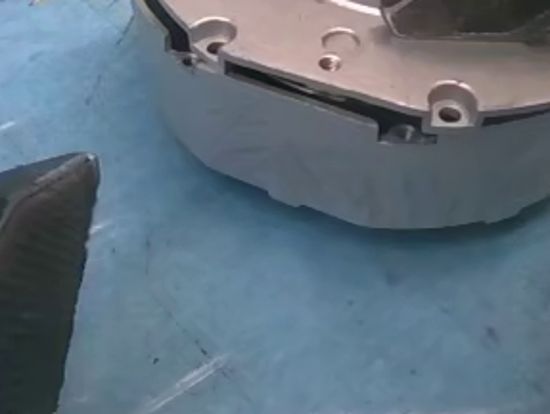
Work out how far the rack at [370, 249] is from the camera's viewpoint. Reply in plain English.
This image doesn't seem to have a rack in it.
How far away from the viewer does the motor housing at [366, 156] sit? Reply in plain English.
It's roughly 106 mm from the lens.
